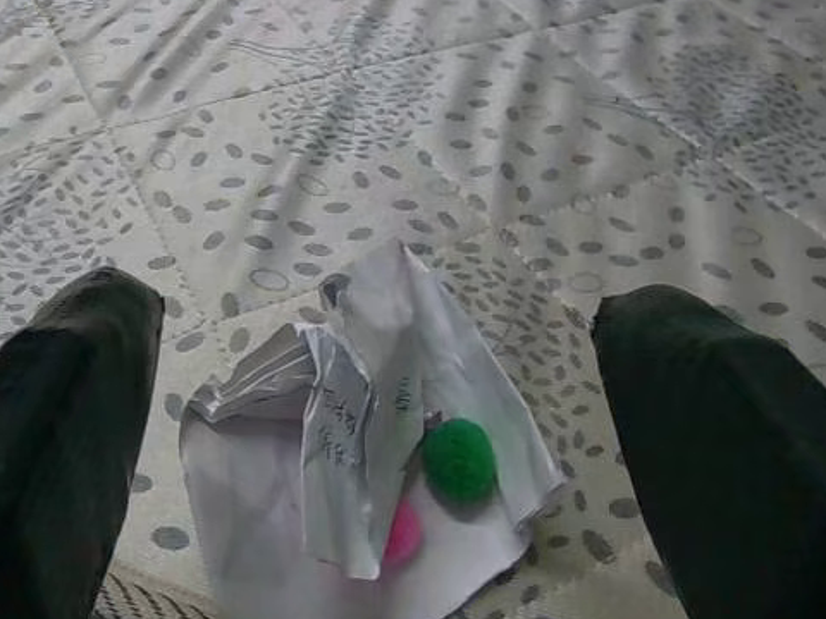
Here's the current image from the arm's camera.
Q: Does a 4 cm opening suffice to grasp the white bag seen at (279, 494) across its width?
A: No.
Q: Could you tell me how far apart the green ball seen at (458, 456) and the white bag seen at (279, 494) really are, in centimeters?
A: Roughly 4.4 cm.
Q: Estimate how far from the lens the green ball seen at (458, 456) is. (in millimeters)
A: Roughly 168 mm.
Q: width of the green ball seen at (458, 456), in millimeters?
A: Roughly 17 mm.
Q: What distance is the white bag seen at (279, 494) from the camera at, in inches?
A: Roughly 6.3 in.
